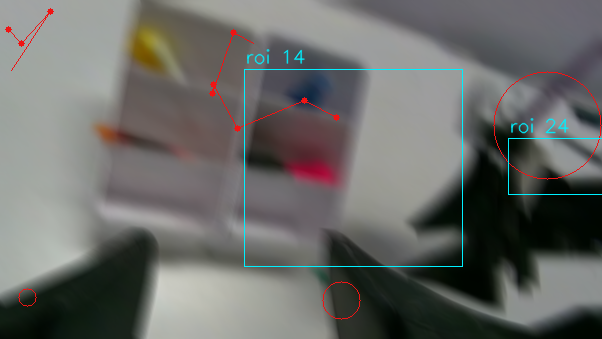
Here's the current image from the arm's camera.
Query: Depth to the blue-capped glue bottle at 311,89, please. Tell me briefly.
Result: The blue-capped glue bottle at 311,89 has a depth from the camera of 34.8 centimetres.
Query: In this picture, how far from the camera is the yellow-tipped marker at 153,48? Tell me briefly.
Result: The yellow-tipped marker at 153,48 has a depth from the camera of 32.9 centimetres.
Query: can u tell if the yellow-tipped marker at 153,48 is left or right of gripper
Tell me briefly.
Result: To reach the yellow-tipped marker at 153,48, the hand has to go left.
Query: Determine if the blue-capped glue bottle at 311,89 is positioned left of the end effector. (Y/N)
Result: N.
